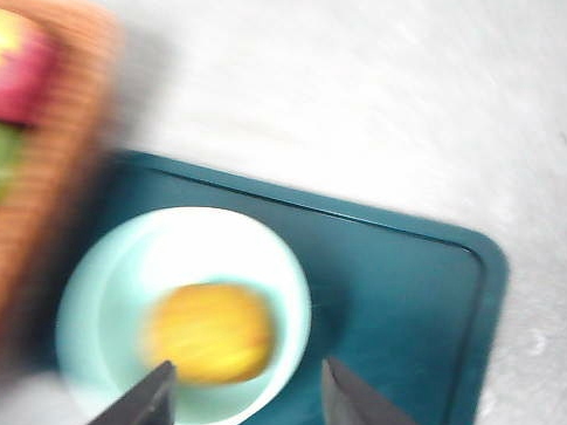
Operator: Tell me the sideways offset of the bowl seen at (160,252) relative to the end effector. I need it in centimeters.
Robot: left by 5.0
Operator: Tell me the sideways offset of the dark tray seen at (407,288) relative to the end effector. I need it in centimeters.
Robot: right by 9.1
